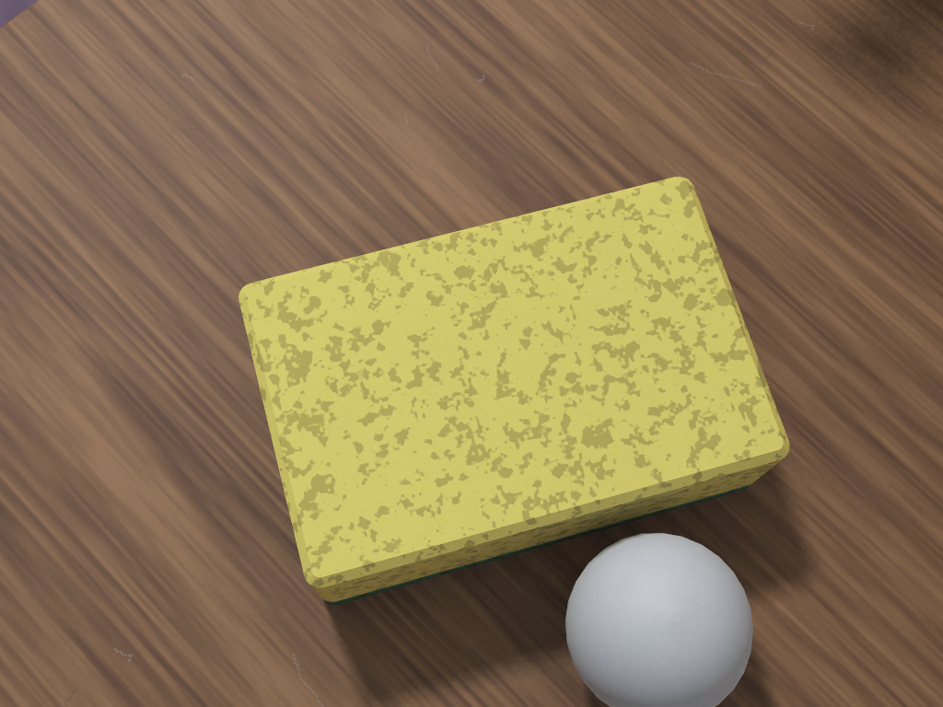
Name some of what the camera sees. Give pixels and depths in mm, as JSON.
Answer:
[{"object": "ball", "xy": [658, 624], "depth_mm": 252}]

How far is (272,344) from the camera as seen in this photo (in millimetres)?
273

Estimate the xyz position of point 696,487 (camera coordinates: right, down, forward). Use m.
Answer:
(0.052, 0.031, 0.274)

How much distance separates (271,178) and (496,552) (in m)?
0.124

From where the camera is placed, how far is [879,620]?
296mm

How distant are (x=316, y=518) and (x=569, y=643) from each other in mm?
64

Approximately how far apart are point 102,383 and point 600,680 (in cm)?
15.0

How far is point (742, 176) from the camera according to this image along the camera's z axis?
333 mm

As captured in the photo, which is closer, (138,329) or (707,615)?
(707,615)

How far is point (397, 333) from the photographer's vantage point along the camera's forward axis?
27.5 cm

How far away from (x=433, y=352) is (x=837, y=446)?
0.373 ft

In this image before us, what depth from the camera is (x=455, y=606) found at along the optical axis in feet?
0.966

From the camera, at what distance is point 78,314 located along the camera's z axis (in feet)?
1.035

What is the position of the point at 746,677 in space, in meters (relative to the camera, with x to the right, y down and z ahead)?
(0.068, 0.080, 0.291)

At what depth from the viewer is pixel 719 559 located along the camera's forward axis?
0.269m

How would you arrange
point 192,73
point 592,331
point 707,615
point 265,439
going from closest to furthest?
1. point 707,615
2. point 592,331
3. point 265,439
4. point 192,73

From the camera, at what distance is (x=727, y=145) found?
33.6 centimetres

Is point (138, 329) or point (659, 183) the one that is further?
point (138, 329)
